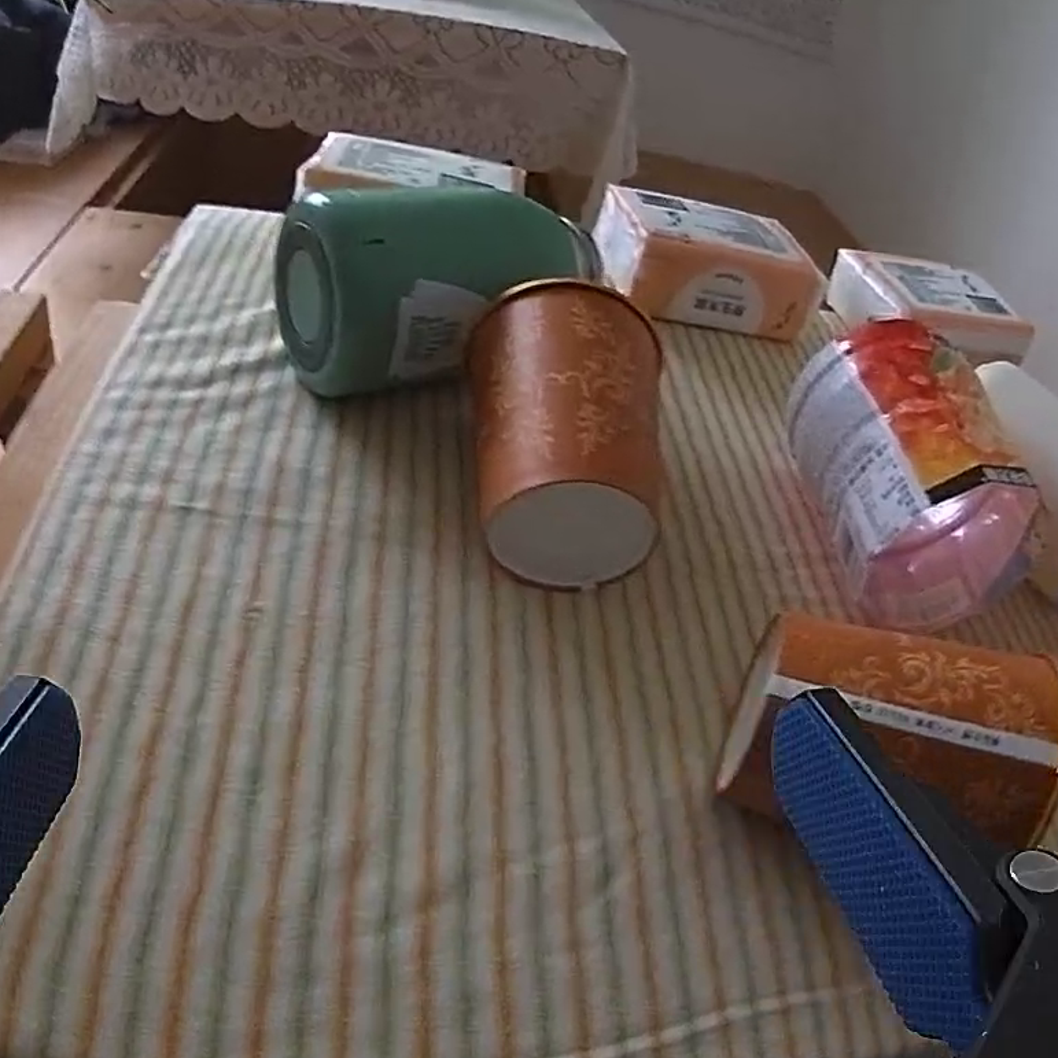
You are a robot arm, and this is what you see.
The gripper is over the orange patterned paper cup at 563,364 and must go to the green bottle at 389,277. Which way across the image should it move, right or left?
Left

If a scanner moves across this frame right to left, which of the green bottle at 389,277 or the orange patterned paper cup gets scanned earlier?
The orange patterned paper cup

